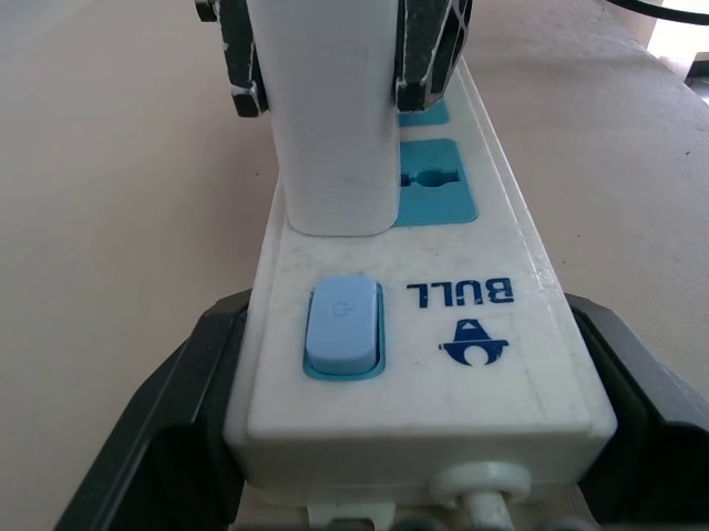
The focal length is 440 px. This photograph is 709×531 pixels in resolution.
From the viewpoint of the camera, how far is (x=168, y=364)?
7.0 centimetres

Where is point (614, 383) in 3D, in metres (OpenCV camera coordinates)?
(0.039, 0.017, 0.064)

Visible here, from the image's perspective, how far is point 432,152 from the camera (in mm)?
105

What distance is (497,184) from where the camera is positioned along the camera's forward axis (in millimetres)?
96

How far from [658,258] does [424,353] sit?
8.7cm

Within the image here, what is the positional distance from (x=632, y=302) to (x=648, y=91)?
0.402 feet

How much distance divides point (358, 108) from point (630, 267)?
8.9cm

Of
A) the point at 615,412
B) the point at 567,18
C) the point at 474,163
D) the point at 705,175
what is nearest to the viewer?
the point at 615,412

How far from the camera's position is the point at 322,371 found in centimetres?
6.5

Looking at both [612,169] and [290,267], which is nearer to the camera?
[290,267]

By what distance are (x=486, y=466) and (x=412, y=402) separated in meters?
0.015

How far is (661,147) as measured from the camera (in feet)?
0.497

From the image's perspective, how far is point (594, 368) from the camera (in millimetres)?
64

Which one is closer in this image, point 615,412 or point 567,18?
point 615,412

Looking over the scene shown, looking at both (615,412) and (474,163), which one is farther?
(474,163)

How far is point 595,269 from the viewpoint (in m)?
0.115

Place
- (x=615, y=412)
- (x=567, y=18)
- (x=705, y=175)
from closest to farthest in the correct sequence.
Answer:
1. (x=615, y=412)
2. (x=705, y=175)
3. (x=567, y=18)

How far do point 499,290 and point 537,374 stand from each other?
0.053ft

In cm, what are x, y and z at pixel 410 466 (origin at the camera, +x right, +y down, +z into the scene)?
(0.8, 3.0, 6.4)

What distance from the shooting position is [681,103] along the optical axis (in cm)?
17.2

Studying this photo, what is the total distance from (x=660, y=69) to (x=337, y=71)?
20.0 centimetres

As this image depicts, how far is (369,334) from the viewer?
0.066 meters

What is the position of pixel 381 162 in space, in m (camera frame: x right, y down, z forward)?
(0.005, -0.019, 0.078)
